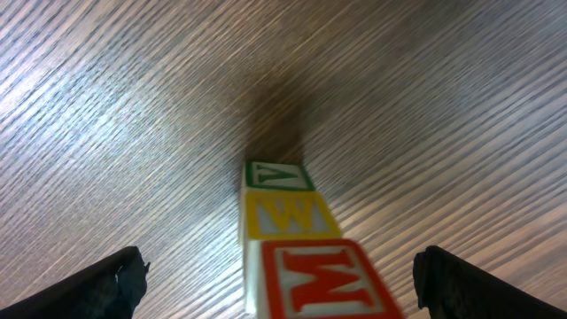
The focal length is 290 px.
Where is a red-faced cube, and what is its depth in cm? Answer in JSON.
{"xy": [320, 283], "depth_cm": 6.8}
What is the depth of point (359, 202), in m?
0.157
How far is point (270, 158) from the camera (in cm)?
14.0
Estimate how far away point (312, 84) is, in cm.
12.9
